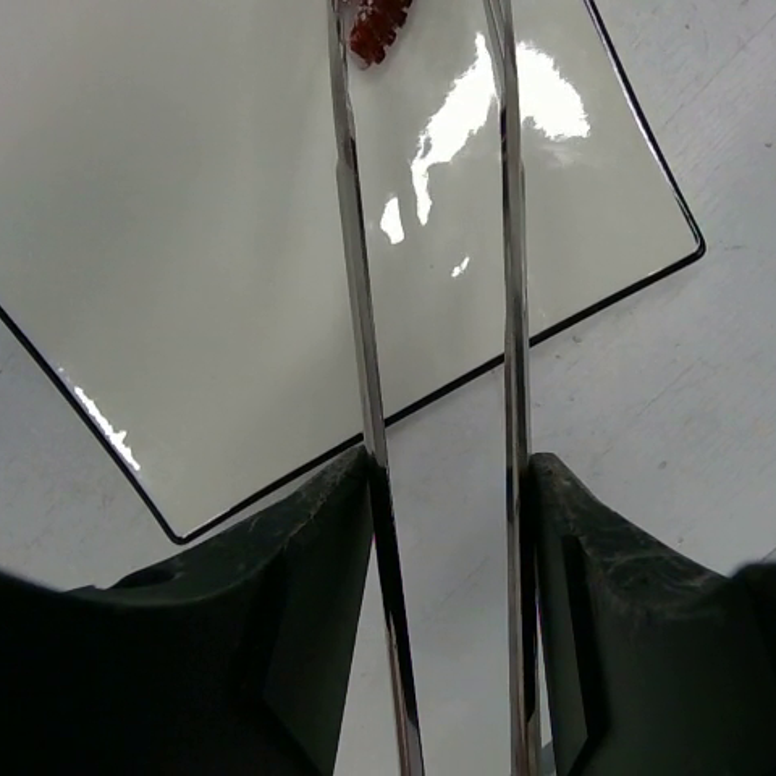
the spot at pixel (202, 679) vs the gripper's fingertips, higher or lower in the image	Lower.
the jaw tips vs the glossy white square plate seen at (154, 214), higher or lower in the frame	Lower.
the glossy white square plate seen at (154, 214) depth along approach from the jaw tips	96 mm.
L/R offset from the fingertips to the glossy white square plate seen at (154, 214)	102 mm to the left.
